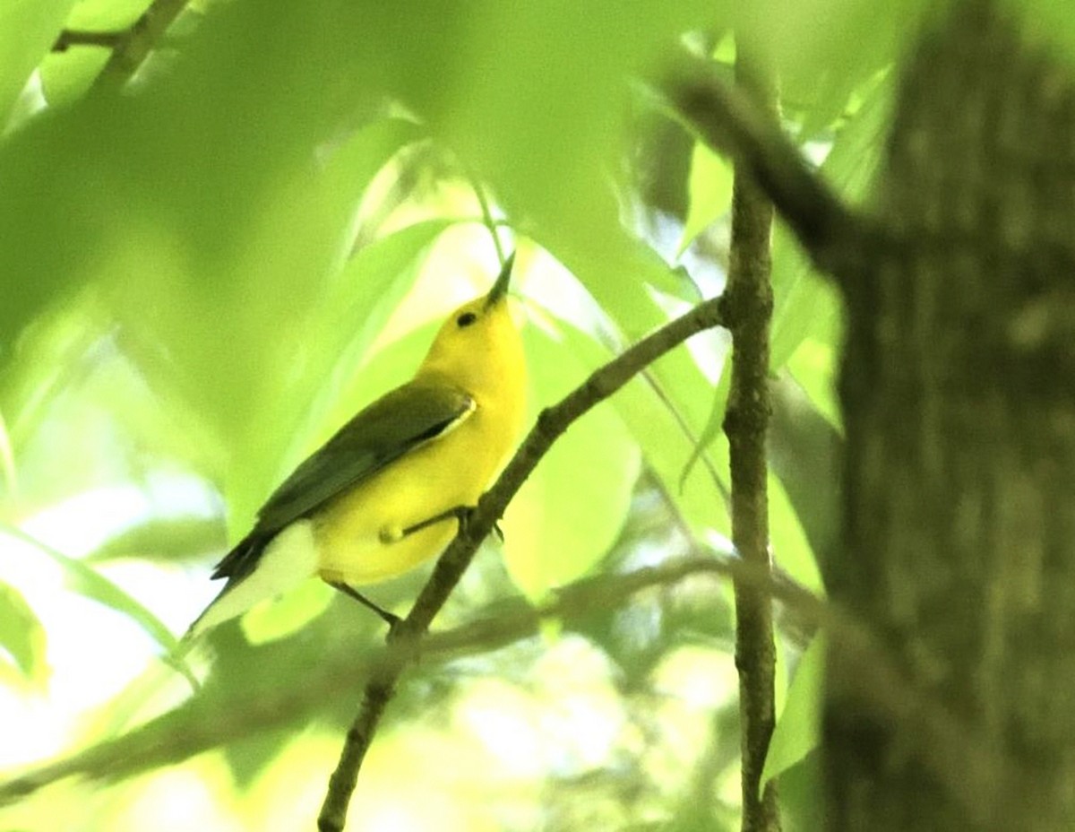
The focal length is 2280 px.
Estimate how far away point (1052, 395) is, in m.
0.46
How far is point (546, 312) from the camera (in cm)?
70.8
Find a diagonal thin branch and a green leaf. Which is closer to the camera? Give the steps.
Diagonal thin branch: at (767, 161), depth ≈ 46.3 cm
Green leaf: at (789, 261), depth ≈ 63.0 cm
Depths: 46.3 < 63.0
Answer: diagonal thin branch
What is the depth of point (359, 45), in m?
0.43
